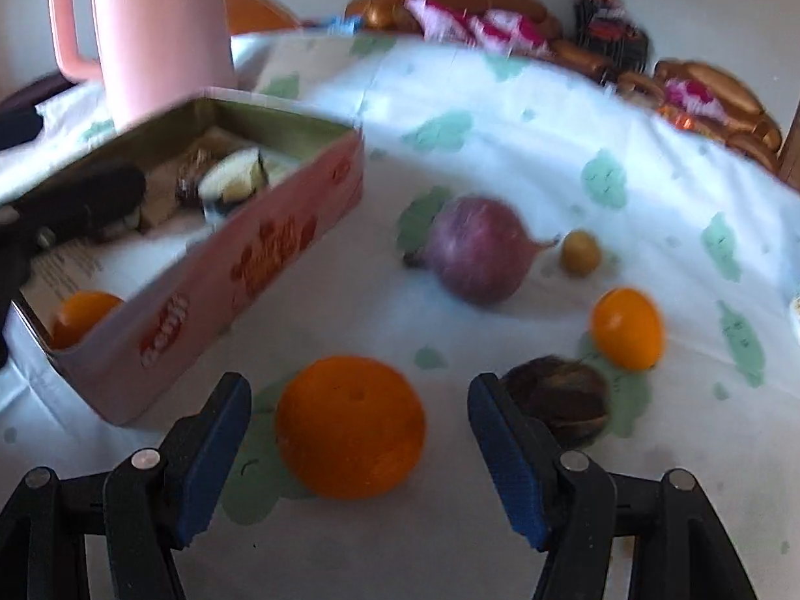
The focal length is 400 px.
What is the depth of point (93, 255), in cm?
20.0
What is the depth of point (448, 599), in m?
0.092
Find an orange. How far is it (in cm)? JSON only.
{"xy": [350, 419], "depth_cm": 9.7}
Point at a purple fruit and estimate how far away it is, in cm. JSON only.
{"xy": [481, 251], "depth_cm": 15.5}
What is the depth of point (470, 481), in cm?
12.2
